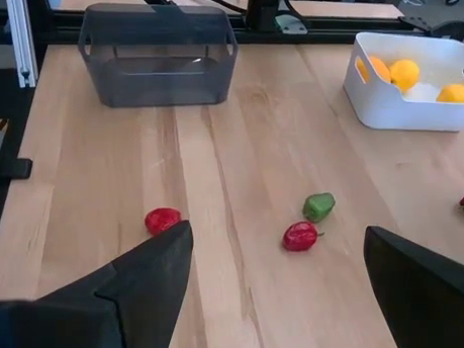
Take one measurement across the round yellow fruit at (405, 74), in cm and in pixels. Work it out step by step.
Real span ≈ 4.6 cm
Endpoints: (394, 63), (415, 84)
Apparent span = √((415 - 394)² + (84 - 63)²) = 30 px
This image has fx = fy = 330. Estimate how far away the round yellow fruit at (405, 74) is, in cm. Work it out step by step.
Distance = focal length · real span / apparent span = 330 · 4.6 / 30 = 50.6 cm
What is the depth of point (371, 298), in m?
0.320
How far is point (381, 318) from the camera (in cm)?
30.9
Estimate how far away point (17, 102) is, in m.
0.428
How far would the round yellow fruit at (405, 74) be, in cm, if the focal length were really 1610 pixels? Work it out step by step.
Distance = focal length · real span / apparent span = 1610 · 4.6 / 30 = 246.9 cm
